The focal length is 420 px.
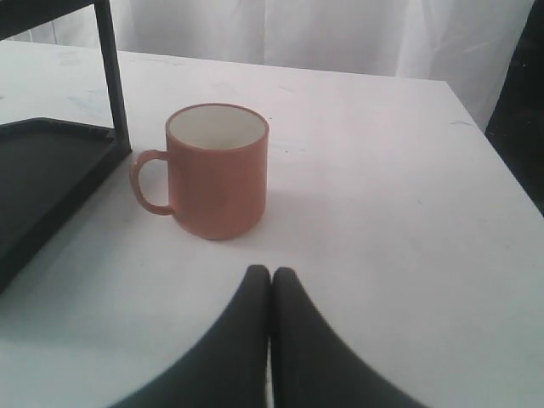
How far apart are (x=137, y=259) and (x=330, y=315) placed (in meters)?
0.153

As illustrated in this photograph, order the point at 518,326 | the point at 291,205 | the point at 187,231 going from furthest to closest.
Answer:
the point at 291,205 > the point at 187,231 > the point at 518,326

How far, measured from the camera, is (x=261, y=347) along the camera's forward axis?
80 mm

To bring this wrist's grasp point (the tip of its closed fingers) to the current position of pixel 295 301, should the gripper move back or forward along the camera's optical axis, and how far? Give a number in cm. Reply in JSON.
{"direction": "back", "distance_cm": 2.5}

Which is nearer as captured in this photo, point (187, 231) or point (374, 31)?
point (187, 231)

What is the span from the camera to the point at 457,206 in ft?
1.351

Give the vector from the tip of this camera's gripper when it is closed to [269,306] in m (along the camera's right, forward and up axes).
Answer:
(0.000, -0.024, 0.004)

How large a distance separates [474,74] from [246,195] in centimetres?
60.4

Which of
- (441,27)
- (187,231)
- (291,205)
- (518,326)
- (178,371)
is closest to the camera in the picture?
(178,371)

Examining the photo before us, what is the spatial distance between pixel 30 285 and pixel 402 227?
303 mm

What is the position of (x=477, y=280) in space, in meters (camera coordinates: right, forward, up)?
(0.162, 0.332, -0.075)

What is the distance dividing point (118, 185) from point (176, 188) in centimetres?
9.8

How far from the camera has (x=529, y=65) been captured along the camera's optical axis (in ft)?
2.742

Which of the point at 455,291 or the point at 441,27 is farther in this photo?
the point at 441,27

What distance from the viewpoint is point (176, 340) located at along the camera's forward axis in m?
0.272

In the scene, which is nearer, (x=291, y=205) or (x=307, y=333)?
(x=307, y=333)

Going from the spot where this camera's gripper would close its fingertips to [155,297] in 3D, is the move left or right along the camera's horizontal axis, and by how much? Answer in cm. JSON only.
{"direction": "left", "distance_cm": 8.2}

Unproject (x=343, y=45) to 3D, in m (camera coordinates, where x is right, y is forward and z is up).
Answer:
(0.130, 0.749, 0.250)

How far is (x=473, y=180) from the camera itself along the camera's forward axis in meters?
0.451

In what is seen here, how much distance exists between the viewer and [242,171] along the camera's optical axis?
0.319m

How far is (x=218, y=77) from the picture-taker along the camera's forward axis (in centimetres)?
64.6

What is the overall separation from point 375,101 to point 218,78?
237 mm

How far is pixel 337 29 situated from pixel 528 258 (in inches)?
20.25

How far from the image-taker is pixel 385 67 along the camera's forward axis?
764 mm

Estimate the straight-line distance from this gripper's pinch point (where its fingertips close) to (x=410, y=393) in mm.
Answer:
183

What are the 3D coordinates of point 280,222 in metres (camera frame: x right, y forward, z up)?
(0.008, 0.375, -0.033)

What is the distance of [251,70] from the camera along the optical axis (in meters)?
0.682
